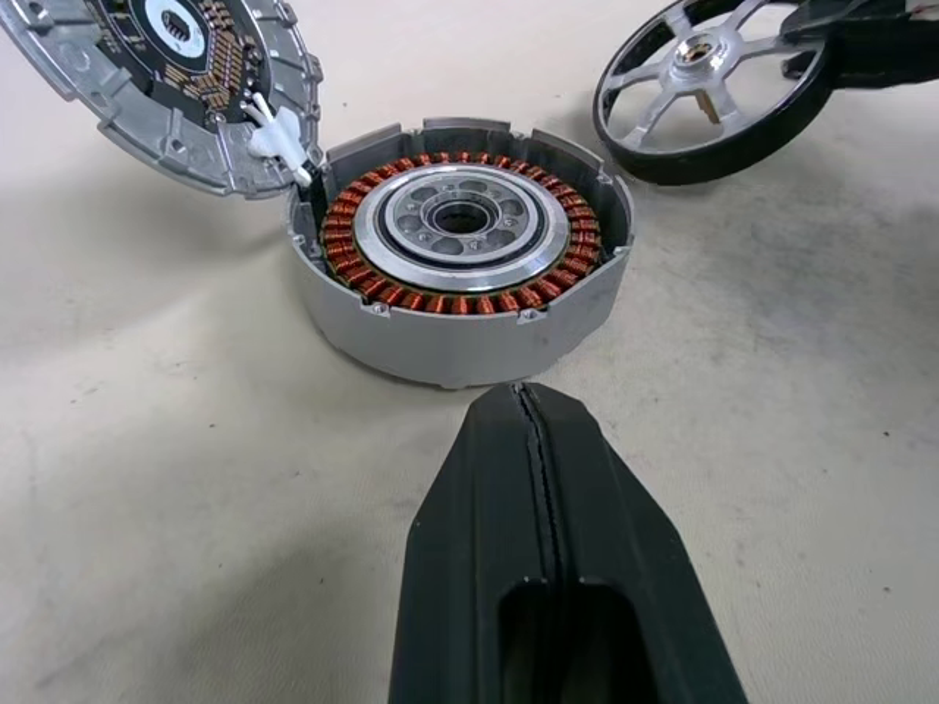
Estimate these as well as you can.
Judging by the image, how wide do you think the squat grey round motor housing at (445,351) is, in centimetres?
8.8 cm

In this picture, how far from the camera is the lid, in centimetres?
14.1 cm

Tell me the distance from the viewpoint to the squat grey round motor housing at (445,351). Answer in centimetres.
13.4 cm

